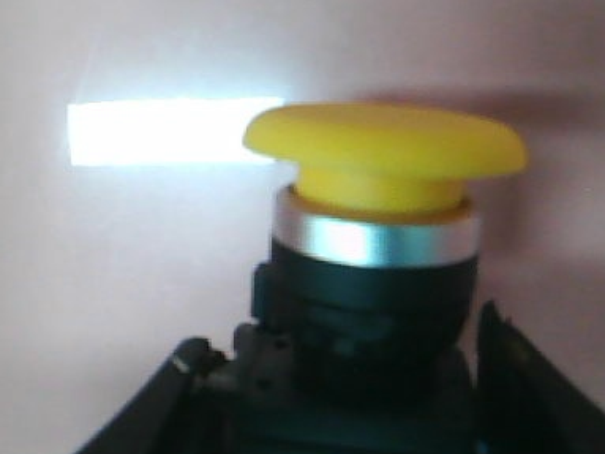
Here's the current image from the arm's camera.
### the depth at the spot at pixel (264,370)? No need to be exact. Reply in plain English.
Relative to the camera, the spot at pixel (264,370) sits at a depth of 4 inches.

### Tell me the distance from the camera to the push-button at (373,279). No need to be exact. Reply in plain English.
The camera sees the push-button at (373,279) at a depth of 4 inches.

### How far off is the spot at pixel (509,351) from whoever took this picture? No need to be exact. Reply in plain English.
The spot at pixel (509,351) is at a depth of 4 inches.

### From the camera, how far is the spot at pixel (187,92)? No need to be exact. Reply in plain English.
The spot at pixel (187,92) sits 6 inches from the camera.

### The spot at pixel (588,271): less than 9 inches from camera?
Yes

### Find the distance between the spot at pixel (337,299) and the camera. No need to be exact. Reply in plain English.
In camera coordinates, the spot at pixel (337,299) has a depth of 4 inches.

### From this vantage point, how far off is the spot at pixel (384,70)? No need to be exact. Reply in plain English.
Relative to the camera, the spot at pixel (384,70) sits at a depth of 6 inches.

